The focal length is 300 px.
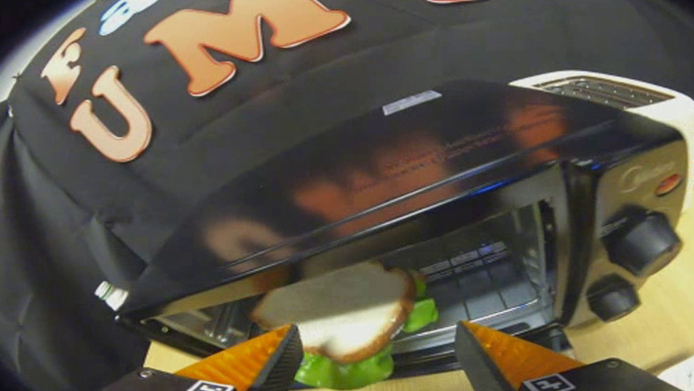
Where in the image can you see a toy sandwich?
(341, 311)

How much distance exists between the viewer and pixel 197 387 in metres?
0.07

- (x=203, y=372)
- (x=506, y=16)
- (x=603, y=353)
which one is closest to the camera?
(x=203, y=372)

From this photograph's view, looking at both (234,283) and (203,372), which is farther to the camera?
(234,283)

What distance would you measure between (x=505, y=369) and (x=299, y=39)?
679 mm

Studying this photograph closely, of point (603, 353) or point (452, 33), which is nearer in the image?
point (603, 353)

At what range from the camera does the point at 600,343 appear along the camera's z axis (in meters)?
0.14

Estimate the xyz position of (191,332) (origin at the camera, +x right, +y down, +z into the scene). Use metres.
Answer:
(-0.156, 0.145, 0.234)

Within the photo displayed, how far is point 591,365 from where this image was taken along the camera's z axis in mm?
59

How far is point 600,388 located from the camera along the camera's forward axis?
1.81 inches

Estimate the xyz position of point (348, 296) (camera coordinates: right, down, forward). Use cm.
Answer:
(0.0, 9.1, 22.3)

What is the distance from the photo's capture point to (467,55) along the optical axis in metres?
0.54

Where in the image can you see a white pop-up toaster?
[620, 94]

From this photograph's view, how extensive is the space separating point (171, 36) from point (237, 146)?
397 mm

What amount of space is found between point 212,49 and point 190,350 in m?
0.68

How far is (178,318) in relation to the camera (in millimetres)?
228

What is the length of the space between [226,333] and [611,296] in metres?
0.33

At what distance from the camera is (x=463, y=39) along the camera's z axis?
523 mm

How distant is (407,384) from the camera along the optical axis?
20.7cm

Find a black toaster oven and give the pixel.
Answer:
(424, 160)
